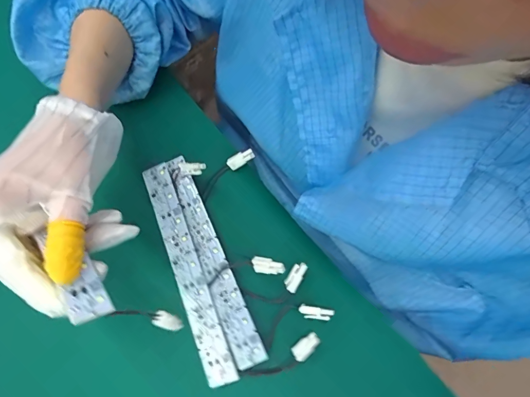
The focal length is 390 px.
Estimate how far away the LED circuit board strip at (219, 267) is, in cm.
33.7
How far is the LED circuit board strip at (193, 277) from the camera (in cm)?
32.9
